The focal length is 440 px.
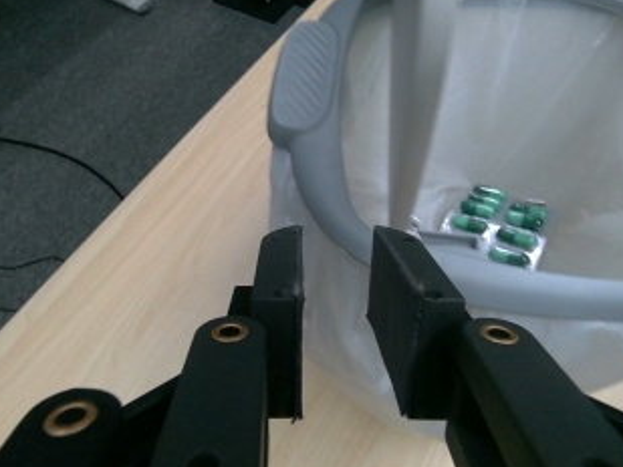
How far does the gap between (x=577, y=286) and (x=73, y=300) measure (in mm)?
415

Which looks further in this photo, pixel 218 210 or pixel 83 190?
pixel 83 190

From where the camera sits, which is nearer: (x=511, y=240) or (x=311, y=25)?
(x=311, y=25)

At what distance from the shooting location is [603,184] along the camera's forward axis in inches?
10.13

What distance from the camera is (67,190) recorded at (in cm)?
127.0

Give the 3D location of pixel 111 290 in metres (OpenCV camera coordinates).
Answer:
(-0.192, 0.055, 0.414)

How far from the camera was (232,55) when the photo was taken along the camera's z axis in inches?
60.24

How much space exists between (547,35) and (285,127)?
0.171m

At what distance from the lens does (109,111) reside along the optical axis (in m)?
1.418

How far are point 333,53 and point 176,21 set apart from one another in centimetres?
169.4

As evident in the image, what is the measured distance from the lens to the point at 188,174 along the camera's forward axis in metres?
0.480

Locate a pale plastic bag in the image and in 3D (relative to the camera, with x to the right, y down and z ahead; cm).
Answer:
(577, 121), at (15.6, -6.6, 26.0)

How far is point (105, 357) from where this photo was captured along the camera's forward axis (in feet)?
1.260

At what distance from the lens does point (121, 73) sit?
1.504 m

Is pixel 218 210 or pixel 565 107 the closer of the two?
pixel 565 107

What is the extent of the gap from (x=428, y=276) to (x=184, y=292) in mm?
358

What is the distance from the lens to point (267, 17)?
63.76 inches

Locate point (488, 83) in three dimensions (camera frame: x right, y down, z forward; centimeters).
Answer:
(10.5, -8.9, 26.2)
